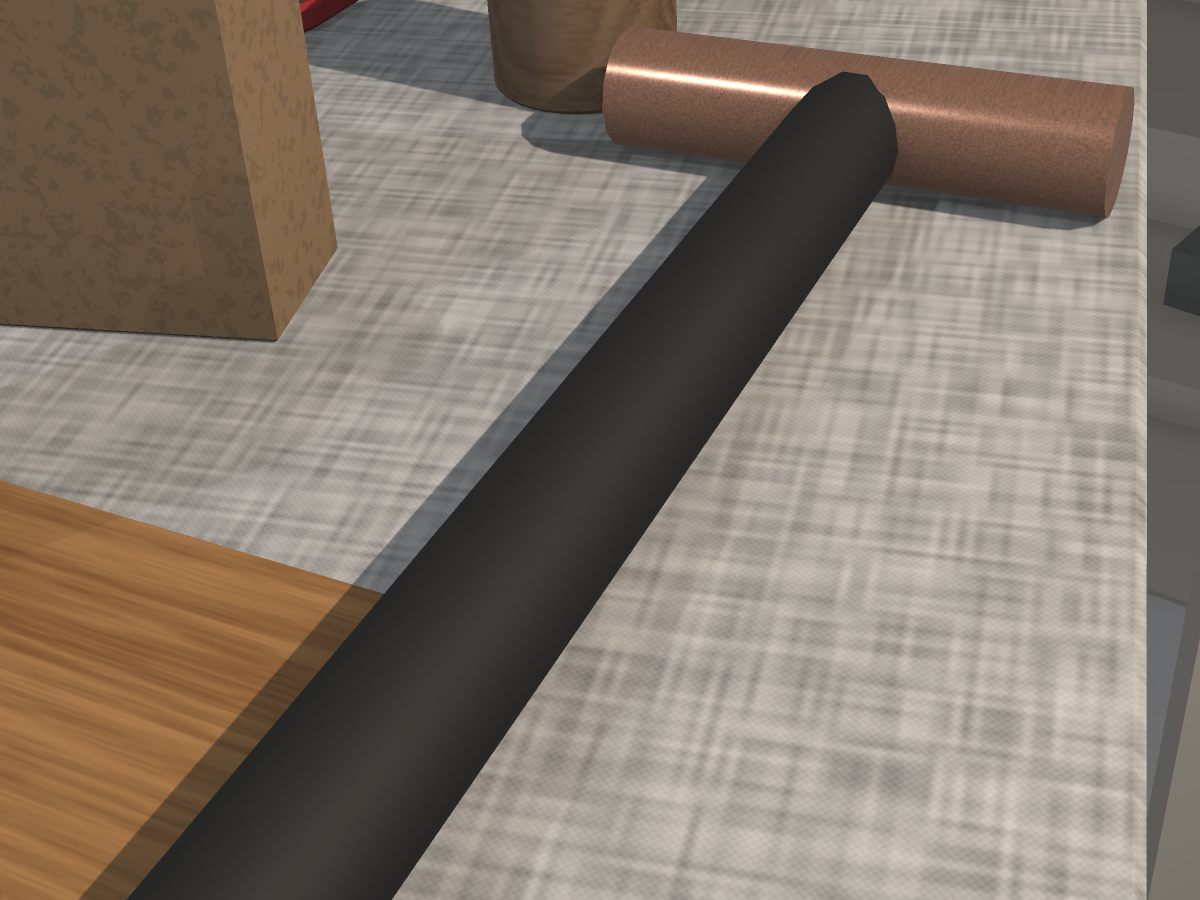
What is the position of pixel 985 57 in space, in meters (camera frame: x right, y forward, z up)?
(0.096, 0.427, 0.097)

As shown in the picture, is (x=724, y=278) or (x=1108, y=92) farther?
(x=1108, y=92)

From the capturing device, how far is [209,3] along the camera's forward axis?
29.3cm

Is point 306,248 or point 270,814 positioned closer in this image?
point 270,814

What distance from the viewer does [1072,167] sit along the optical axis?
1.125 feet

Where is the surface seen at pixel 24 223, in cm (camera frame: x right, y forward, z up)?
(-10.9, 32.7, 4.3)

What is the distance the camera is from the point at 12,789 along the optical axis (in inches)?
9.35

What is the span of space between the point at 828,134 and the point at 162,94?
0.416ft

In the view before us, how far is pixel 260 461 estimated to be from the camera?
0.983ft

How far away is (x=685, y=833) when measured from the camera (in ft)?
0.738

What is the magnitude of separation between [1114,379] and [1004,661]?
0.080m

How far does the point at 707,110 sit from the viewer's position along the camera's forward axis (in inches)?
14.60

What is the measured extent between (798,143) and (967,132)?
0.039 m

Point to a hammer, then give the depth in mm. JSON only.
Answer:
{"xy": [620, 433], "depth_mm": 260}

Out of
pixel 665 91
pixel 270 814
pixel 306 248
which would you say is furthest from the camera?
pixel 665 91

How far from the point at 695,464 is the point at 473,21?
0.215 meters

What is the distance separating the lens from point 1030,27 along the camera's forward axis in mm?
441

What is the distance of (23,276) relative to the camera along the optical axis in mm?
334
